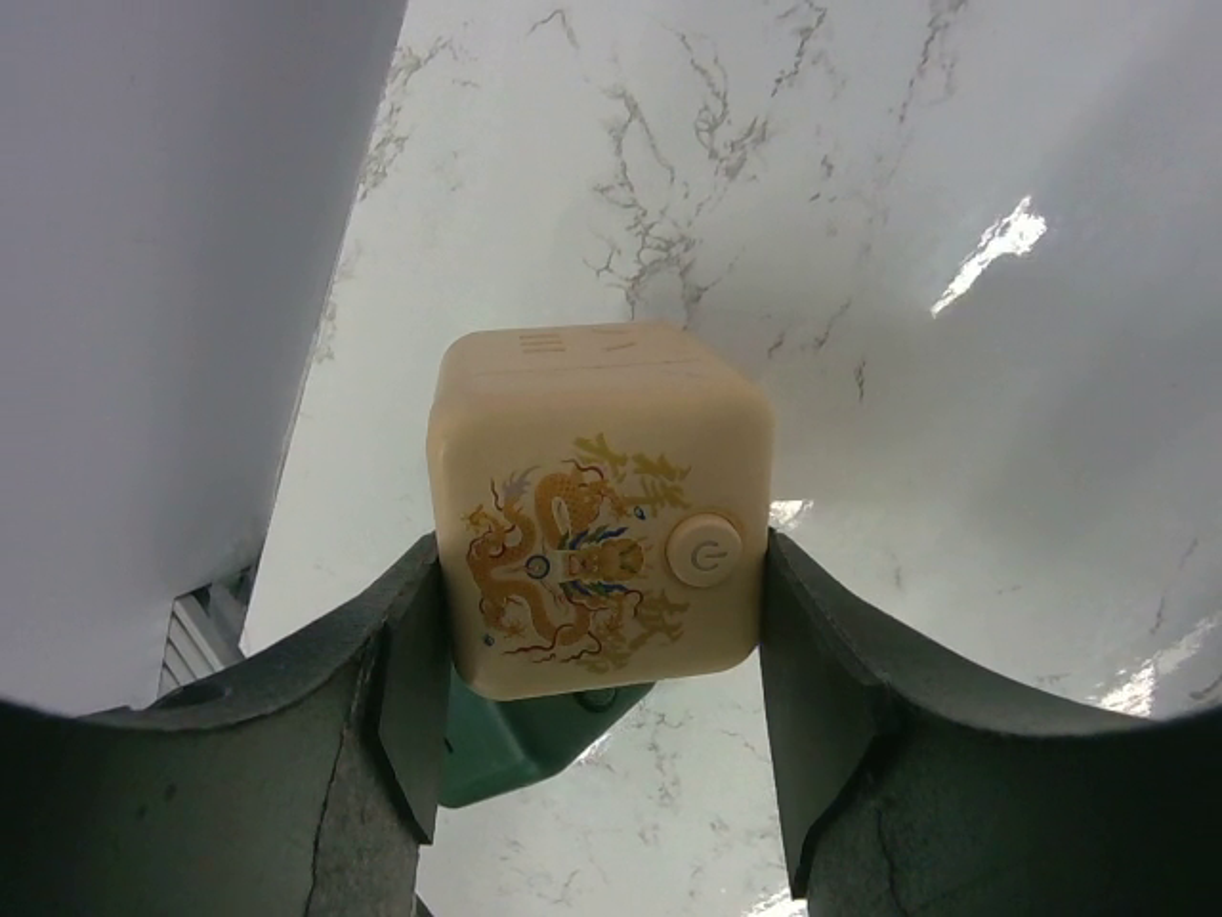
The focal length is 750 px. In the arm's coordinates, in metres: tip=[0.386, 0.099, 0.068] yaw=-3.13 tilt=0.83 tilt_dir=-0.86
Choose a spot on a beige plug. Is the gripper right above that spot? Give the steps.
Beige plug: at (600, 453)
Where the gripper would land: (613, 554)
Gap right in the picture ≈ 0.015 m
Gap up in the picture ≈ 0.029 m
Picture right, in the arm's axes = (cos(yaw), sin(yaw)) = (cos(-3.13), sin(-3.13)) = (-1.000, -0.012)
Picture up, in the arm's axes = (-sin(yaw), cos(yaw)) = (0.012, -1.000)
Move = gap right · picture right + gap up · picture up = 0.015 · (-1.000, -0.012) + 0.029 · (0.012, -1.000) = (-0.015, -0.029) m
New position = tip + move = (0.386, 0.099) + (-0.015, -0.029) = (0.371, 0.070) m
Length of the move = √((-0.015)² + (-0.029)²) = 0.033 m
Lined up (within 0.02 m)? 0.033 ≥ 0.02, so no
